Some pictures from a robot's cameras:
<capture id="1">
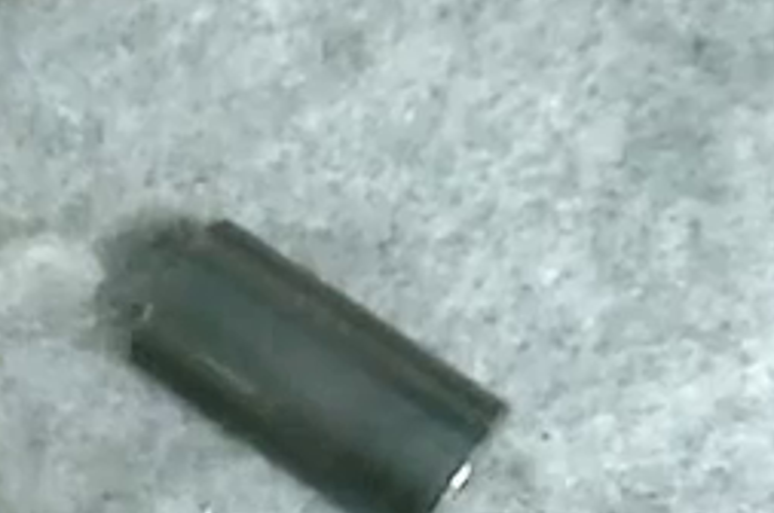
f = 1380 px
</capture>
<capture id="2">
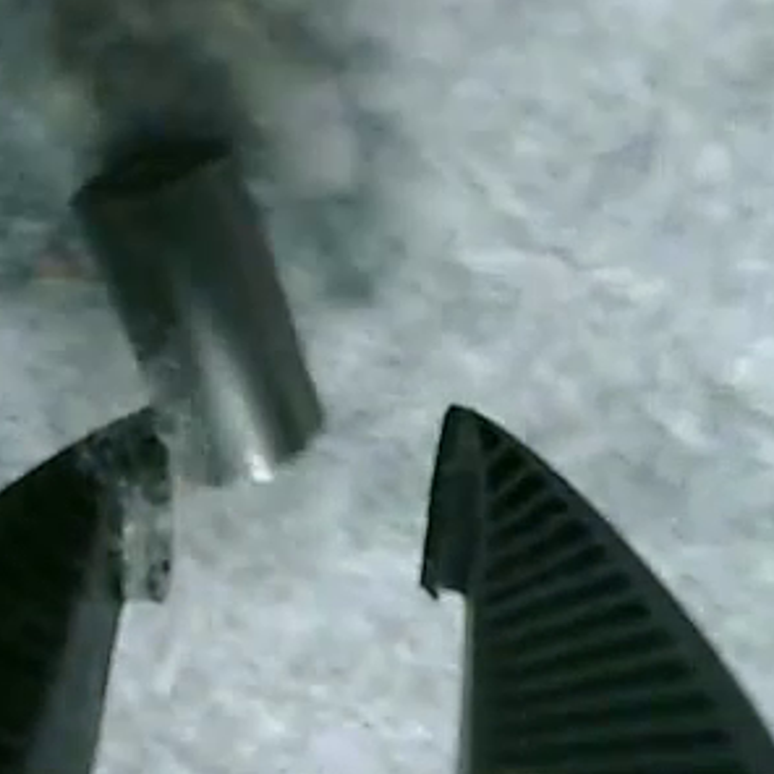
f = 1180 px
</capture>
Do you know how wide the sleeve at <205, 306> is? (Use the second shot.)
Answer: 1.7 centimetres.
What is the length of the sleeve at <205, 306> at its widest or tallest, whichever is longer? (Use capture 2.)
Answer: 3.8 centimetres.
